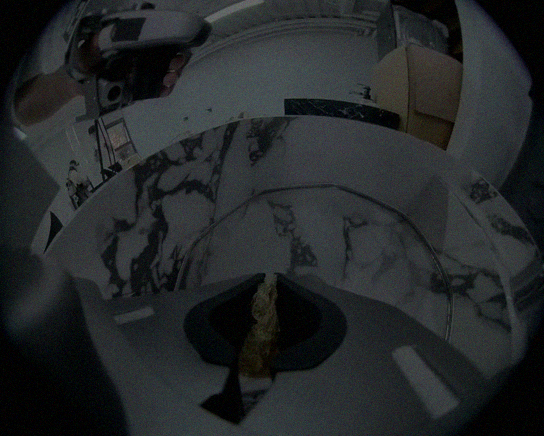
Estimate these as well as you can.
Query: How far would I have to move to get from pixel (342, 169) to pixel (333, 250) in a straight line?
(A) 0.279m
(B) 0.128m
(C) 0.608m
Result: B
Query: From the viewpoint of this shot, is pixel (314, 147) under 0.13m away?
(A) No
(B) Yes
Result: A
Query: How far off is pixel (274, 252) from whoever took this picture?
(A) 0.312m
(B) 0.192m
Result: B
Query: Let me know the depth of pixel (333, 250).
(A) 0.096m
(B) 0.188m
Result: B
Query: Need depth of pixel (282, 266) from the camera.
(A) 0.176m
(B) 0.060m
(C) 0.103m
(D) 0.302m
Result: A
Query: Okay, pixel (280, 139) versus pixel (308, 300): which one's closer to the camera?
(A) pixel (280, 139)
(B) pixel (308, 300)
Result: B
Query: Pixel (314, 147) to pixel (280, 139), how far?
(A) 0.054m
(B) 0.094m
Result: A
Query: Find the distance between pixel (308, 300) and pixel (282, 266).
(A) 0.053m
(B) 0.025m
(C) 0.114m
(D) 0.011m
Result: C
